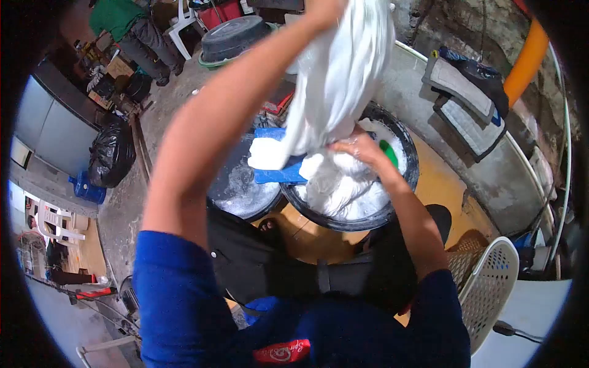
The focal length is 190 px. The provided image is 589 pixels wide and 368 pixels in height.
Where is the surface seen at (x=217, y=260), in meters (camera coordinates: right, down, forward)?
(-0.199, 0.190, 0.402)

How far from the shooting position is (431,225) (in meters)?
0.28

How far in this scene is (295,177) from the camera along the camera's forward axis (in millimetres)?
623

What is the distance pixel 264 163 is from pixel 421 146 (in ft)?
2.66

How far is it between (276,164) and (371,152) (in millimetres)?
336

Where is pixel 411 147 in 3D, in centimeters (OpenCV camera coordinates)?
(42.6, -13.6, 61.4)

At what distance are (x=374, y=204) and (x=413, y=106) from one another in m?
0.55

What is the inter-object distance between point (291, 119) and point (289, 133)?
61mm

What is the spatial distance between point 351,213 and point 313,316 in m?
0.41

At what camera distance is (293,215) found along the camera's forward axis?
83.4 cm

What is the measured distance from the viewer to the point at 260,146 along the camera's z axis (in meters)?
0.62

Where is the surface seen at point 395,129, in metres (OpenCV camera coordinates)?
(0.394, -0.221, 0.677)

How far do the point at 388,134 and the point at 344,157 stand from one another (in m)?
0.43

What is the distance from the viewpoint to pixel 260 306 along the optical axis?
39.6 centimetres

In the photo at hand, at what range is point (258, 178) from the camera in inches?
24.39

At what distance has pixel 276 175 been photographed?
616 mm

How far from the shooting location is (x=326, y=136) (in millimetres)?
331

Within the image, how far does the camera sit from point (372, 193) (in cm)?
69.2
